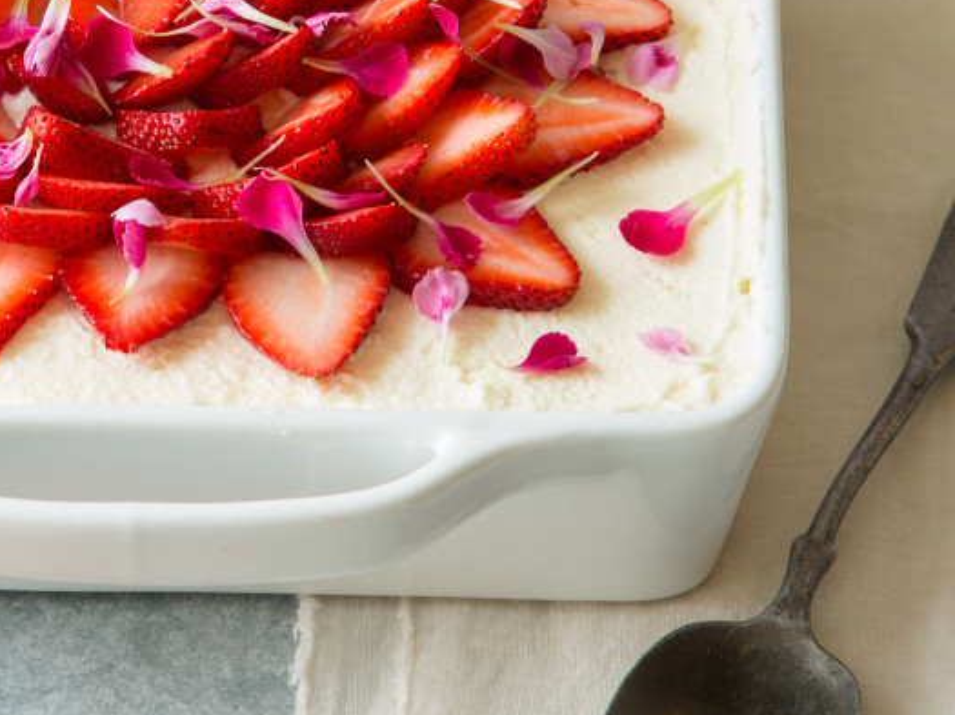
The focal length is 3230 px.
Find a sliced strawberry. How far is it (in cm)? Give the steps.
Position in the image: (497, 259)
Edges: (397, 250), (579, 275)
Span in the image = sqrt((579 - 397)^2 + (275 - 250)^2) = 184 px
Physical span: about 3.6 cm
Distance = focal length * physical span / span in the image = 3230 * 3.6 / 184 = 63.2 cm
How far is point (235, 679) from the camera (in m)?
0.646
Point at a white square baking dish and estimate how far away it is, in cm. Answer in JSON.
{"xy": [166, 461], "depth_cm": 61.5}
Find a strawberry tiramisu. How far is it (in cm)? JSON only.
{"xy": [197, 40], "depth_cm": 66.4}
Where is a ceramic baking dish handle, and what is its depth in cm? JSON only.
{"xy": [137, 532], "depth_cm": 60.1}
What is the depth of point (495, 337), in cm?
63.3
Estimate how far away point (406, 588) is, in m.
0.653
